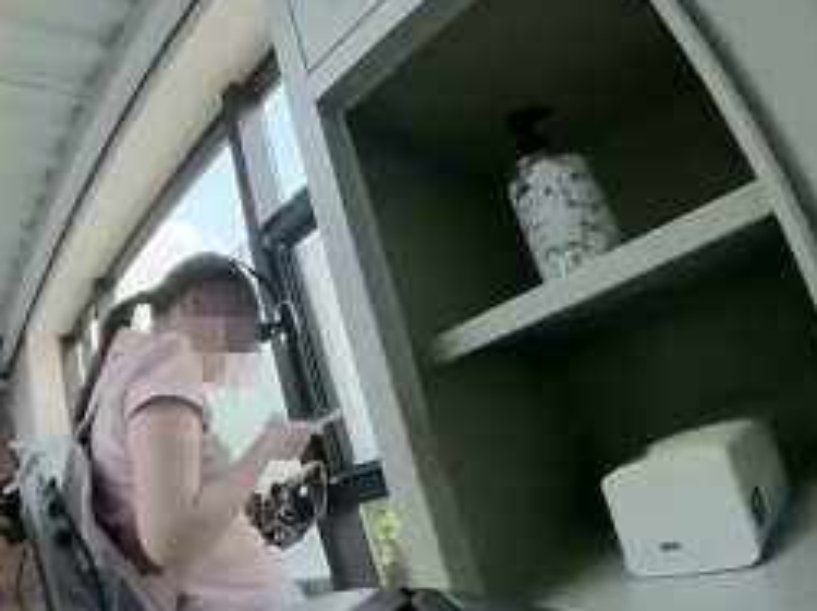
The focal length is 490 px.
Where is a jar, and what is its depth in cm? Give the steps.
Location: (563, 214)
Edges: (512, 205), (593, 170)
Apparent span = √((593 - 512)² + (205 - 170)²) = 88 px
Real span ≈ 6.9 cm
Depth = focal length · real span / apparent span = 490 · 6.9 / 88 = 38.4 cm
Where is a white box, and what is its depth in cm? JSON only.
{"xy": [694, 498], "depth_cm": 27.1}
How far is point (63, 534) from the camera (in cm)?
51.7
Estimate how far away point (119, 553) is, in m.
0.55
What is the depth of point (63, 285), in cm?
267.7
